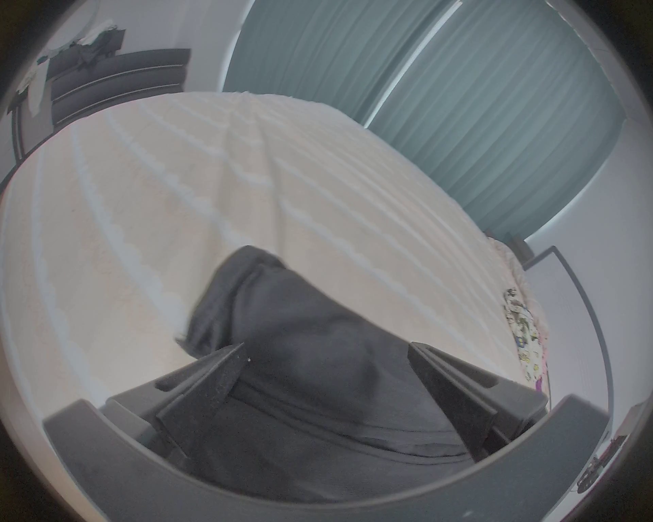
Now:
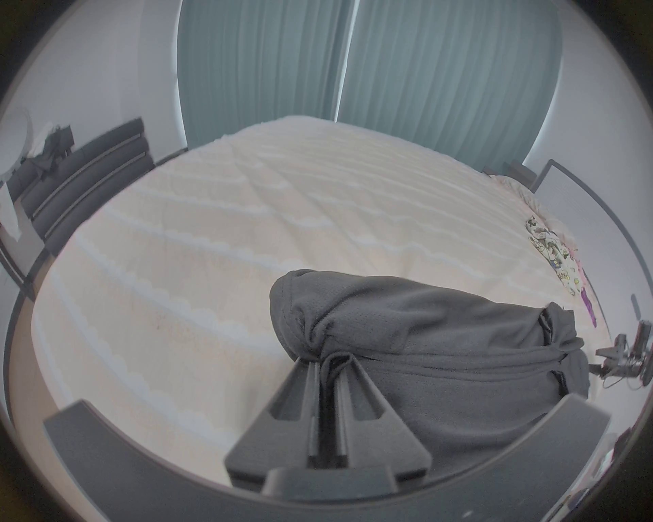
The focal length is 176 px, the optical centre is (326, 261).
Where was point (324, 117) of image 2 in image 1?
[355, 119]
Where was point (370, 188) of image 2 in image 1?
[346, 180]
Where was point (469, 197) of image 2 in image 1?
[456, 239]
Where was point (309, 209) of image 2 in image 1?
[262, 167]
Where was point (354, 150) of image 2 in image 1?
[358, 150]
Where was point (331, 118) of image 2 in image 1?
[361, 123]
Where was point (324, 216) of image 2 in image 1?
[270, 178]
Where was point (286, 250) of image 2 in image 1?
[207, 190]
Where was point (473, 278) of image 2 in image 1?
[413, 311]
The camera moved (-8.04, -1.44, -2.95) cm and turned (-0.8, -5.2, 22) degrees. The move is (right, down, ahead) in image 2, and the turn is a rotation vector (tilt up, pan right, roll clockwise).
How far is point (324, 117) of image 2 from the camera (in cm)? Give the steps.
In image 1: (355, 119)
Lens distortion: too large to triangulate
Depth ≈ 115.7 cm
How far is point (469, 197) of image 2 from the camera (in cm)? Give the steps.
In image 1: (456, 239)
Lens distortion: too large to triangulate
Depth ≈ 44.3 cm
